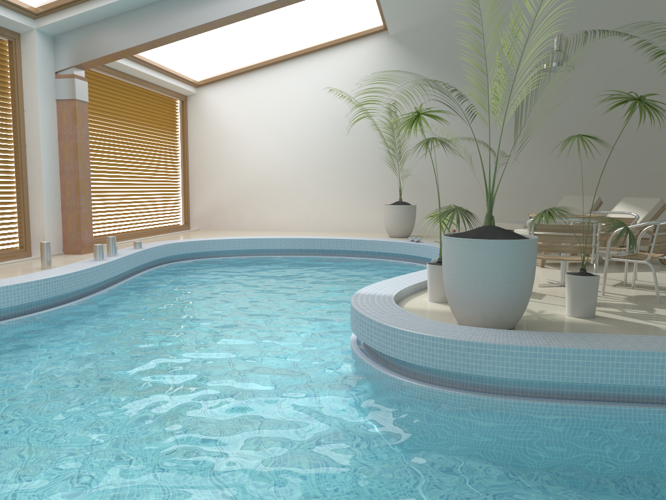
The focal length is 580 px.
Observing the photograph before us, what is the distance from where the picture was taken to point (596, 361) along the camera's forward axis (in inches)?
129

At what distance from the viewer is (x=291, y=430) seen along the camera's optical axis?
296 centimetres

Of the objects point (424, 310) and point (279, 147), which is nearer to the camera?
point (424, 310)

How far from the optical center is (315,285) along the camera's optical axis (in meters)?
7.33

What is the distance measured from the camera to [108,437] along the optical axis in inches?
113

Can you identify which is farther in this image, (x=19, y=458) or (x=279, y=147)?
(x=279, y=147)

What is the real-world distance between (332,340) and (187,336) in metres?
1.21

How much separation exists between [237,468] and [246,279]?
17.4 feet

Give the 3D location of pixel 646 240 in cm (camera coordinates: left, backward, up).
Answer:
(-405, -746, 12)

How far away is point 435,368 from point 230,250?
7184mm

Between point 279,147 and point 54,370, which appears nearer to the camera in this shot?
point 54,370

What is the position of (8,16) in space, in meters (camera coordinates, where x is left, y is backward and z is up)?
(4.05, -7.19, 2.91)

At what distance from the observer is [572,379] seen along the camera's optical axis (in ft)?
10.9

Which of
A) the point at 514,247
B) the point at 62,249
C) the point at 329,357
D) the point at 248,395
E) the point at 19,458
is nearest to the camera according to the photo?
the point at 19,458

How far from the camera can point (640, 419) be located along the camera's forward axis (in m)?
3.11

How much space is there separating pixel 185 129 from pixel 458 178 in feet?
20.1

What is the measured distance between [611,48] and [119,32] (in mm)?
9152

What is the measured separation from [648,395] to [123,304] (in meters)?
4.90

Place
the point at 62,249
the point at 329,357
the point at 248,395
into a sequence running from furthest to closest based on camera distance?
the point at 62,249 → the point at 329,357 → the point at 248,395

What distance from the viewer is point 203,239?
999cm

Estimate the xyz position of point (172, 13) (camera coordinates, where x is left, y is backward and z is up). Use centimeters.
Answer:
(215, -772, 315)

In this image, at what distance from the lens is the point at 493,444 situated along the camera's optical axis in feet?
9.21

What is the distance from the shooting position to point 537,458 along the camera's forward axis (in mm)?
2667
